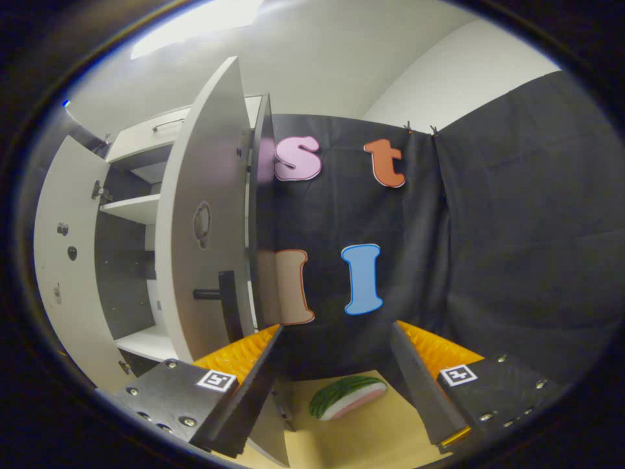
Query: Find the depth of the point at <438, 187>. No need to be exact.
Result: 862 mm
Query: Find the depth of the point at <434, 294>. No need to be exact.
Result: 763 mm
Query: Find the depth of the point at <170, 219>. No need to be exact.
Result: 129 mm
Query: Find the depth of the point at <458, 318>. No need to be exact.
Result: 676 mm
